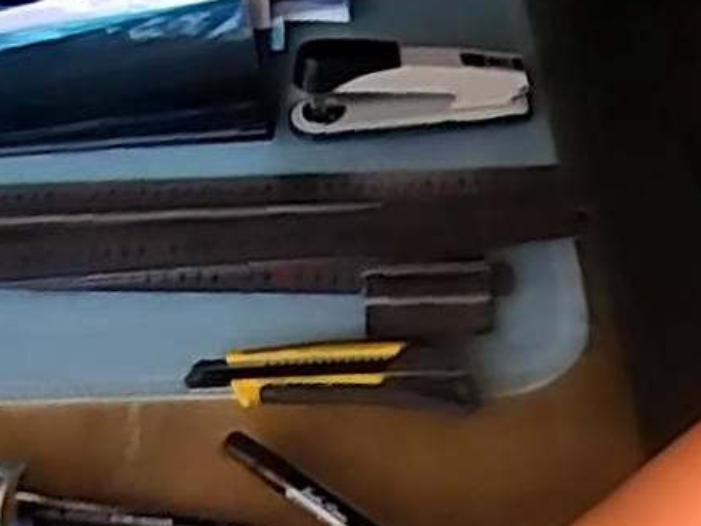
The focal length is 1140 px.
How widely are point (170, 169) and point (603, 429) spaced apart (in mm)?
313

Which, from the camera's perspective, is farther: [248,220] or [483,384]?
[248,220]

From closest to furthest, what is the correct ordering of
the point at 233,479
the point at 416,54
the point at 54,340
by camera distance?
1. the point at 233,479
2. the point at 54,340
3. the point at 416,54

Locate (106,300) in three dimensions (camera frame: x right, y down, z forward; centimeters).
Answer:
(-14.1, 2.1, 65.2)

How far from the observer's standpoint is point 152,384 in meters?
0.618

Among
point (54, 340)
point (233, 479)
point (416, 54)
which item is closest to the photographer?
point (233, 479)

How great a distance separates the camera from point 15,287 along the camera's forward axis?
0.658m

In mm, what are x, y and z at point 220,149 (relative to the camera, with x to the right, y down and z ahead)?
(-83, -72, 726)

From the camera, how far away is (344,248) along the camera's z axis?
2.191 feet

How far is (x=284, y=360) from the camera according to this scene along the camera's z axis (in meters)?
0.602

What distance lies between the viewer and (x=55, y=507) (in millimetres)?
551

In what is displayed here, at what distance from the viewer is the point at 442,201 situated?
2.292ft

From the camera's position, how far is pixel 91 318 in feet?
2.117

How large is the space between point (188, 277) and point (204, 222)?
0.139 ft

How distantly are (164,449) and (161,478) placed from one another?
1.9cm

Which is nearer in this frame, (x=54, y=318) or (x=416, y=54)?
(x=54, y=318)

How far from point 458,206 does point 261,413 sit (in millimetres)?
191

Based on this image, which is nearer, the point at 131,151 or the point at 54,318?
the point at 54,318

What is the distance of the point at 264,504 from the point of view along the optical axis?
0.556 meters

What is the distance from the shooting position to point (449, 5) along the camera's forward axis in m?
0.865

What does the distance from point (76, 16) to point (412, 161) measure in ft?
0.845

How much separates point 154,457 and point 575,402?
223mm

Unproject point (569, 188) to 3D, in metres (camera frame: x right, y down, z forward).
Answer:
(0.132, -0.045, 0.695)
